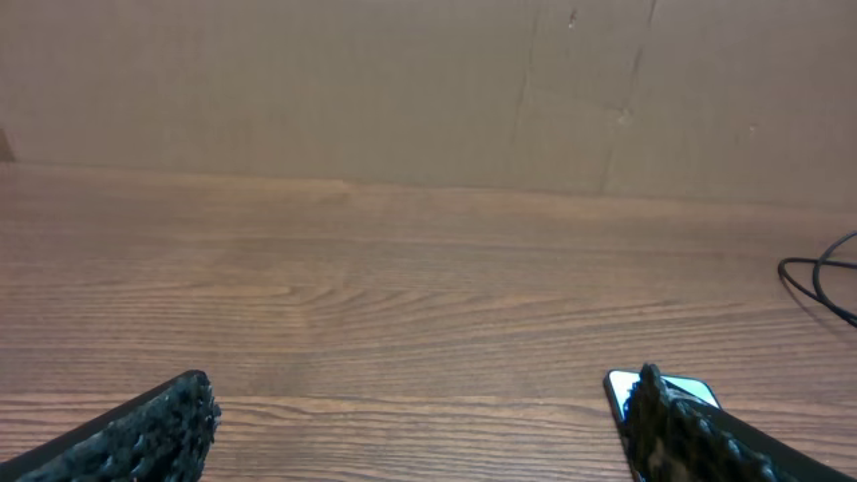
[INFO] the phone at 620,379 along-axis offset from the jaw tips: 17.1 cm
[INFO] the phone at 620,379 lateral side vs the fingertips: right
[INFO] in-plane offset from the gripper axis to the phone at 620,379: 14.1 cm right; 15.8 cm down
